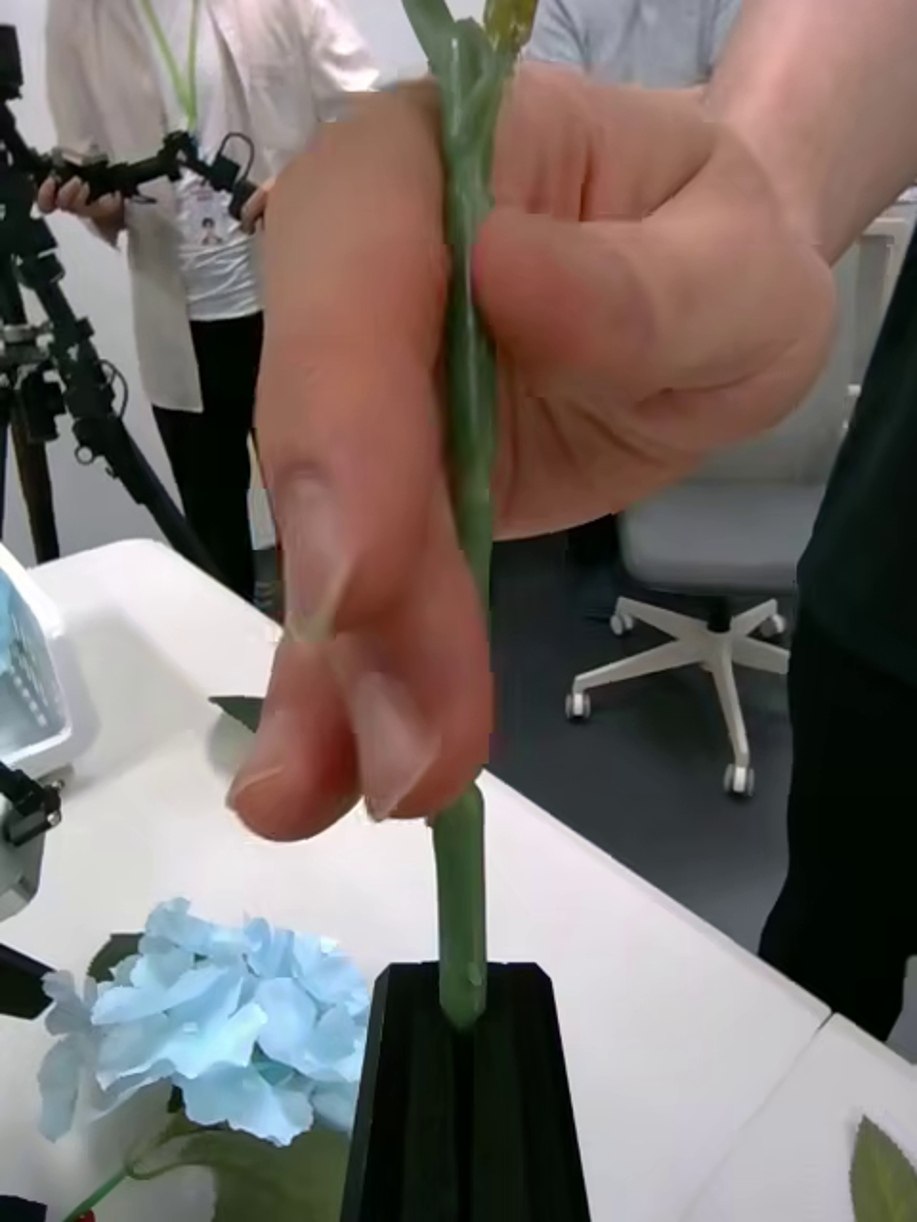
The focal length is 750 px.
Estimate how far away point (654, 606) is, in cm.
204.1
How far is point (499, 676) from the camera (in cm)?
192.8
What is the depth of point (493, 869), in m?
0.46
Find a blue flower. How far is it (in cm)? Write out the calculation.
Pixel: (258, 1028)
Edge pixels: (202, 1123), (207, 923)
Span in the image = sqrt((207 - 202)**2 + (1123 - 923)**2) = 200 px
Physical span ~ 7.1 cm
Depth = focal length * physical span / span in the image = 750 * 7.1 / 200 = 26.6 cm
